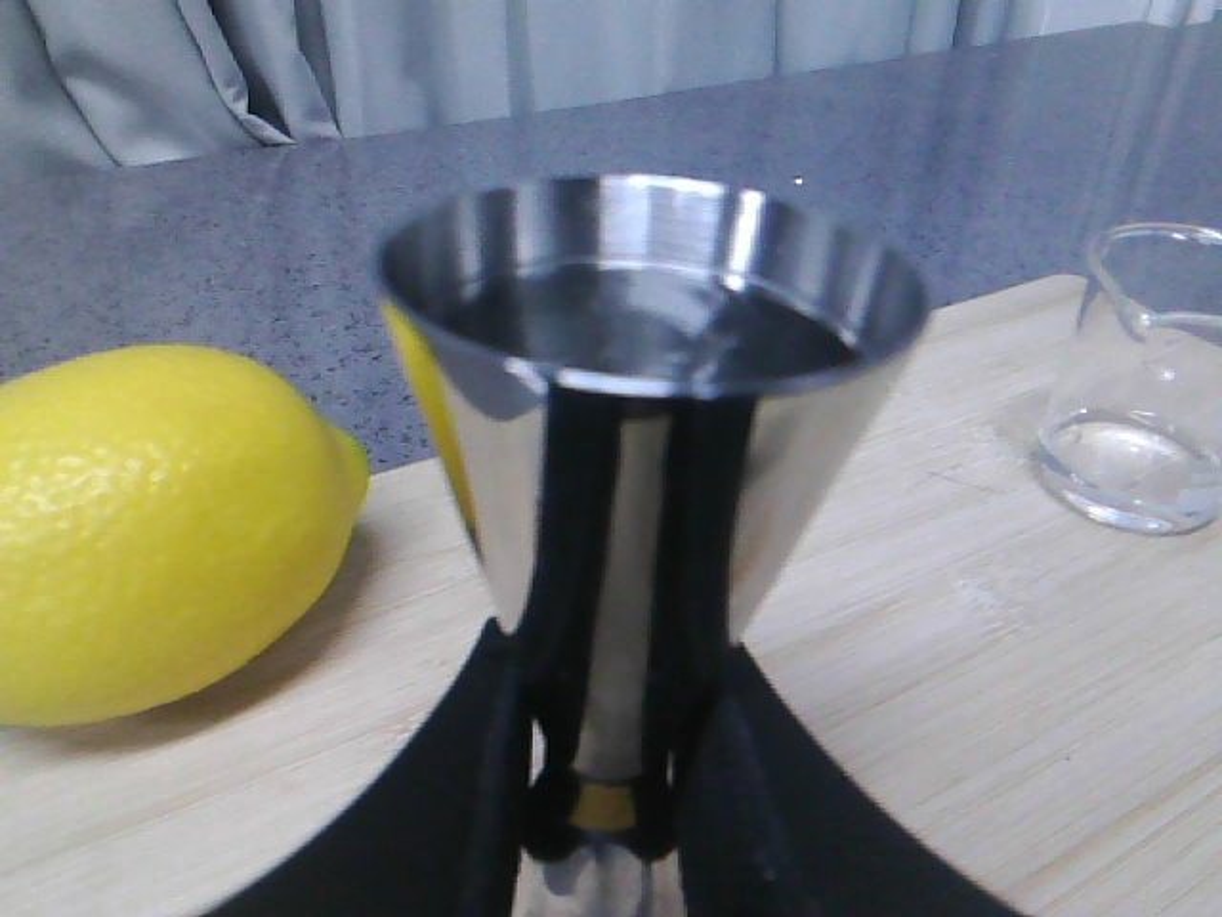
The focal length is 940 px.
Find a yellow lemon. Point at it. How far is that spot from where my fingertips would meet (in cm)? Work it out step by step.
Where the fingertips would meet: at (608, 687), depth ≈ 11.6 cm
Yellow lemon: at (163, 526), depth ≈ 15.5 cm
Forward = object depth − fingertip depth = 15.5 − 11.6 = 3.9 cm
Right of the fingertips ≈ -7.3 cm
Down from the fingertips ≈ -1.6 cm
Distance = √(forward² + right² + down²) = √(3.9² + (-7.3)² + (-1.6)²) = 8.4 cm
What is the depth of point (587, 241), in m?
0.10
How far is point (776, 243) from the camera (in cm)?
9.6
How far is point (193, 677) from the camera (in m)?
0.17
